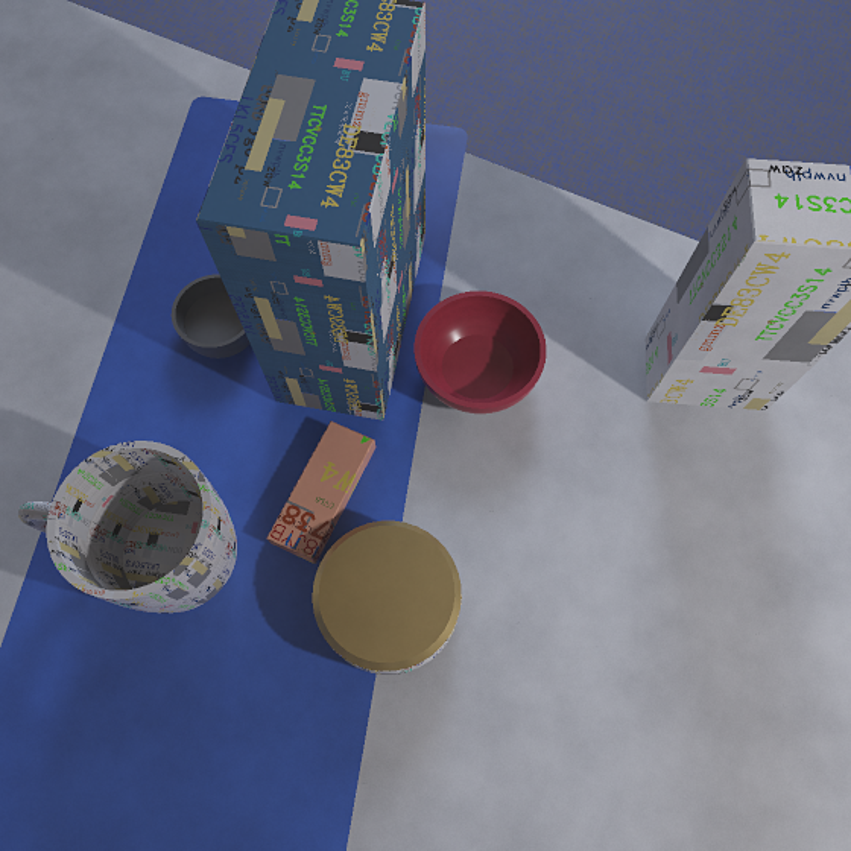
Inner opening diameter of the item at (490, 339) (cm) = 7.8
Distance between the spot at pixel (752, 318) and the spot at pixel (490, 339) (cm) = 17.8
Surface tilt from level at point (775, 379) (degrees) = 90
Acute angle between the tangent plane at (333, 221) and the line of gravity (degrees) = 90
